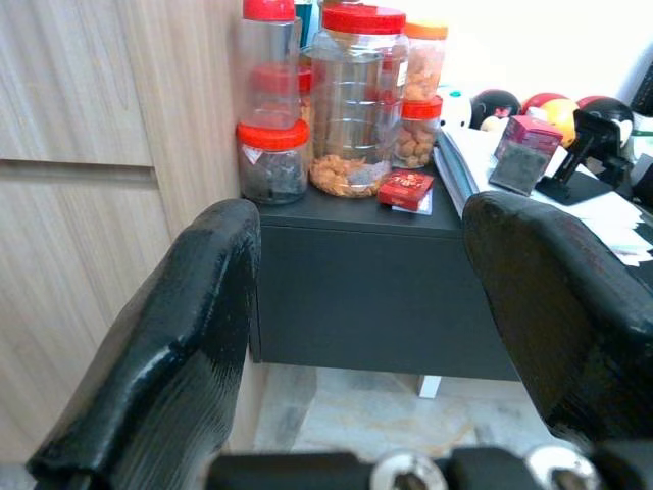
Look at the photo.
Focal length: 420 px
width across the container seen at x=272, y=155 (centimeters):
9.5
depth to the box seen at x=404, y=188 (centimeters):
61.1
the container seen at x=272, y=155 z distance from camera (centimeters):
55.8
